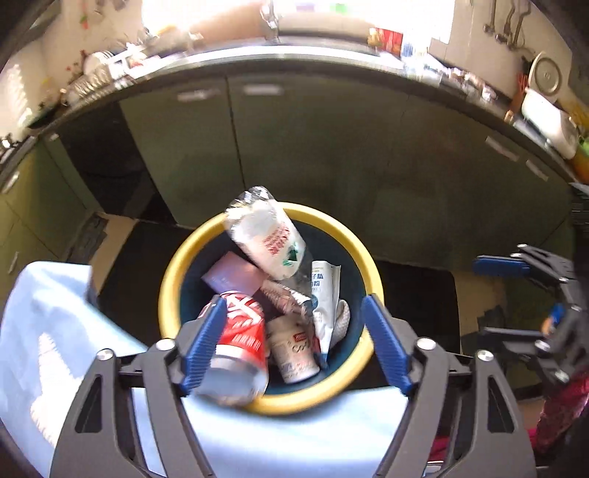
Question: What's the straight distance from the spot at (436, 134) over to the spot at (293, 284)?
(A) 48.2 centimeters
(B) 27.3 centimeters
(C) 15.4 centimeters
Answer: A

Question: What's the straight distance from the spot at (300, 179) over to the spot at (425, 189)?
(A) 21.5 centimeters
(B) 37.2 centimeters
Answer: B

Question: What's the straight distance from the spot at (382, 338) over to the spot at (409, 252)?
(A) 86.9 centimeters
(B) 56.3 centimeters
Answer: A

Question: If I'm looking through this camera, how far away is the spot at (300, 179)?
(A) 64.5 centimeters
(B) 121.9 centimeters
Answer: A

